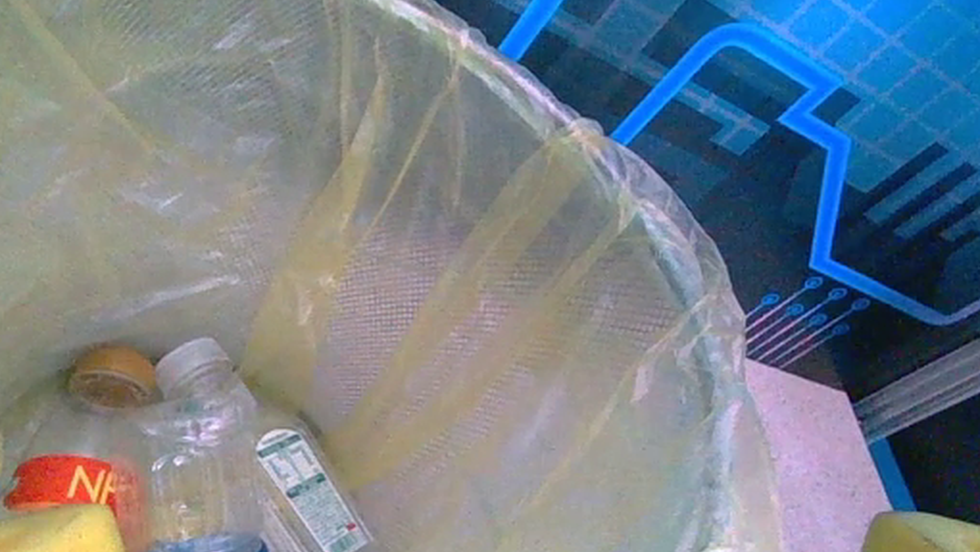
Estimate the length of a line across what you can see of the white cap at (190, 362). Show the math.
Real span ≈ 3.9 cm
Edges: (156, 380), (222, 346)
Span in pixels = √((222 - 156)² + (380 - 346)²) = 74 px
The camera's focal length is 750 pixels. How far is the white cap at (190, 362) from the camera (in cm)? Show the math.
Depth = focal length · real span / span in pixels = 750 · 3.9 / 74 = 39.5 cm
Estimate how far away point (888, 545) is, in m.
0.087
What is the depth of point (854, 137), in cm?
58.4
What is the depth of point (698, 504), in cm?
22.3
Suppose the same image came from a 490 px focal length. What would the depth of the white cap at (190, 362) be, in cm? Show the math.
Depth = focal length · real span / span in pixels = 490 · 3.9 / 74 = 25.8 cm
